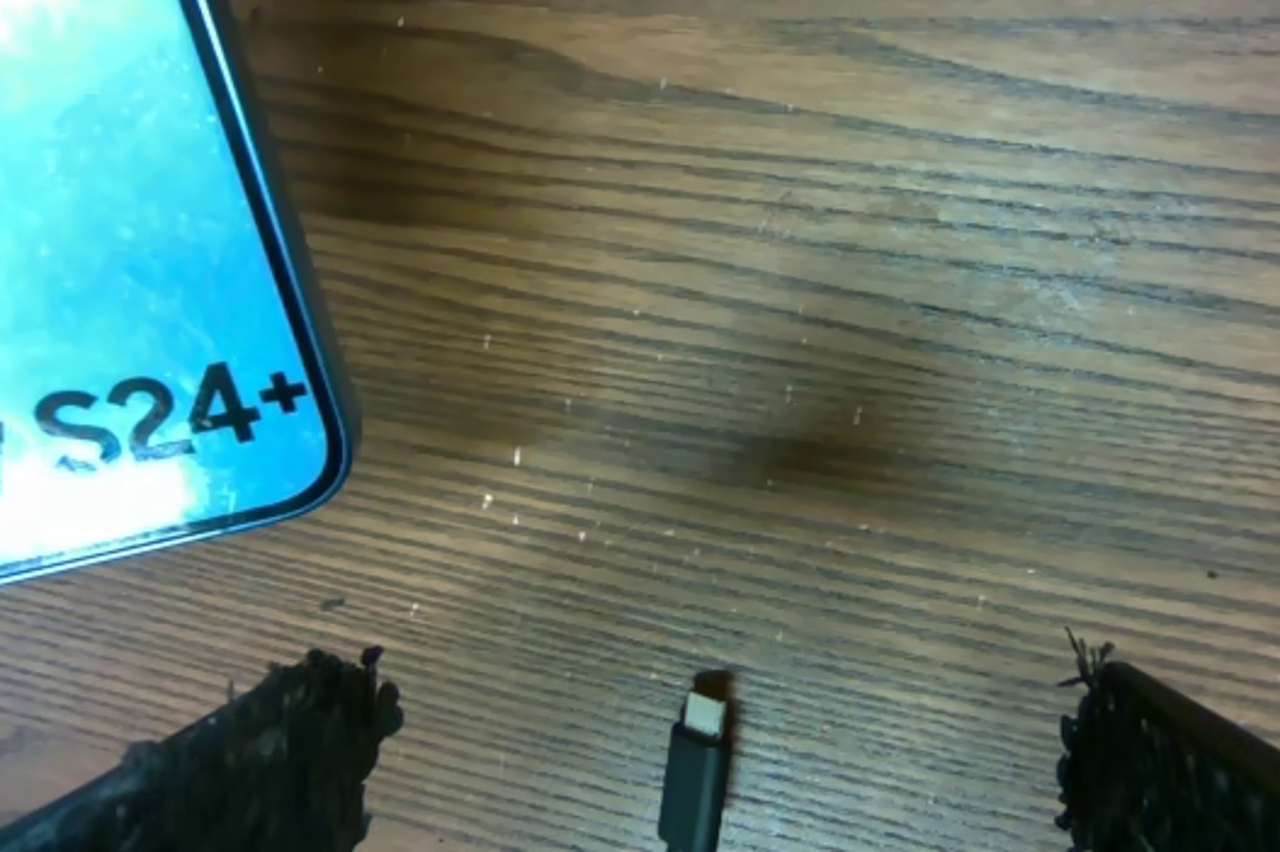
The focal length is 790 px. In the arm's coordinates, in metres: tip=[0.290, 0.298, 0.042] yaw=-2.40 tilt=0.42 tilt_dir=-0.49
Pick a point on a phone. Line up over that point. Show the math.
Phone: at (161, 418)
Going straight down, the gripper lands at: (775, 592)
Gap right in the image: about -0.055 m
Gap up in the image: about 0.034 m
Image right, in the arm's axes = (cos(yaw), sin(yaw)) = (cos(-2.40), sin(-2.40)) = (-0.737, -0.675)
Image up, in the arm's axes = (-sin(yaw), cos(yaw)) = (0.675, -0.737)
Move = gap right * image right + gap up * image up = -0.055 * (-0.737, -0.675) + 0.034 * (0.675, -0.737) = (0.063, 0.012) m
Target = tip + move = (0.290, 0.298) + (0.063, 0.012) = (0.353, 0.310) m
Length of the move = sqrt(0.063^2 + 0.012^2) = 0.064 m
Lined up before the move (within 0.02 m)? 0.064 >= 0.02, so no
